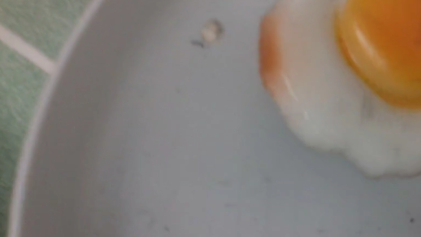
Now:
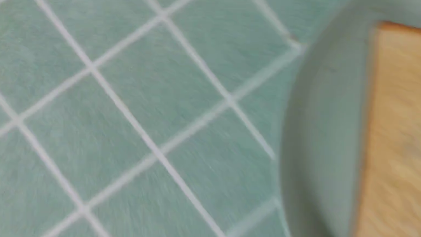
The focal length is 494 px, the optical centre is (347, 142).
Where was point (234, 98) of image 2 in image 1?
out of view
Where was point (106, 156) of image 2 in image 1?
out of view
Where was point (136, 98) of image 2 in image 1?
out of view
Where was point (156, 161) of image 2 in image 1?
out of view
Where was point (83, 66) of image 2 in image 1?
out of view
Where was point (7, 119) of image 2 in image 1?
out of view
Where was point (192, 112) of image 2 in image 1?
out of view
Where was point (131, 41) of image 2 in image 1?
out of view
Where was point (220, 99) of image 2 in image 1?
out of view
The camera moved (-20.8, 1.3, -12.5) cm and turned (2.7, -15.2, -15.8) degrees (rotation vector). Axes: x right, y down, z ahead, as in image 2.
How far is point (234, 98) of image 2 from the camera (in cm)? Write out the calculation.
Match in image 1: out of view, so can't triangulate
Estimated depth ≈ 23.7 cm
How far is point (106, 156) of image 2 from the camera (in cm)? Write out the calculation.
Match in image 1: out of view, so can't triangulate
Estimated depth ≈ 23.0 cm
